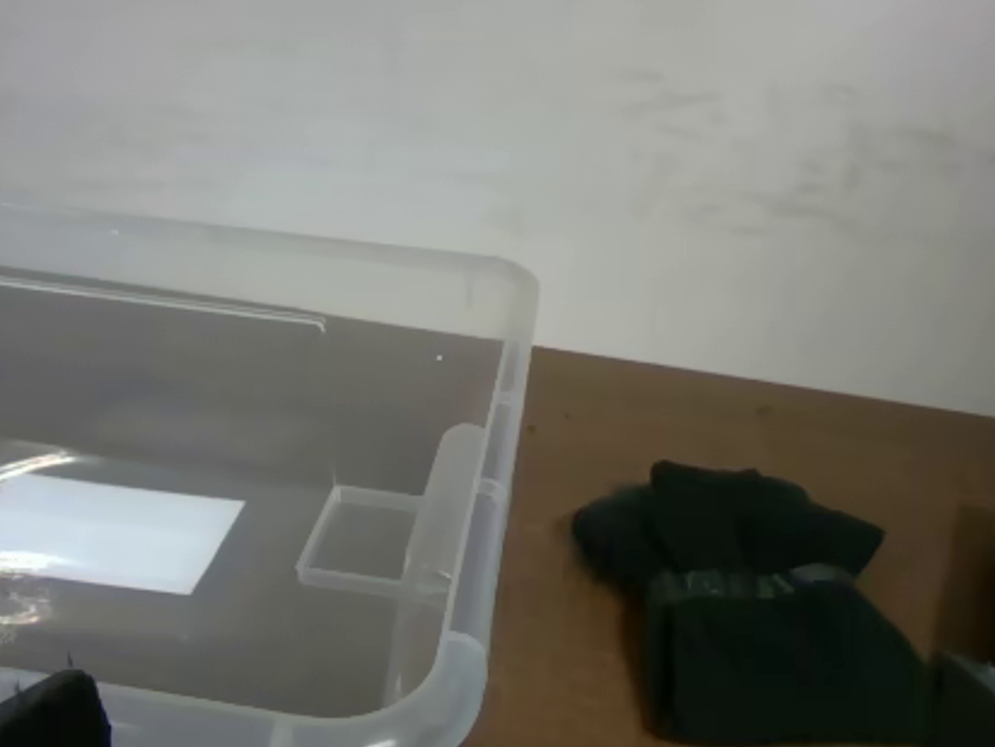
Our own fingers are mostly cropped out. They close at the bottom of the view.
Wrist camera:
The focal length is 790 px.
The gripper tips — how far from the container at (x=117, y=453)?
38.0 centimeters

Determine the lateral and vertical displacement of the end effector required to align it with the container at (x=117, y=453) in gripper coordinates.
left 19.7 centimeters, down 11.7 centimeters

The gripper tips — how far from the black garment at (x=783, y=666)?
25.4 centimeters

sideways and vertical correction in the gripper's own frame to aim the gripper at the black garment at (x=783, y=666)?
right 12.0 centimeters, down 14.4 centimeters

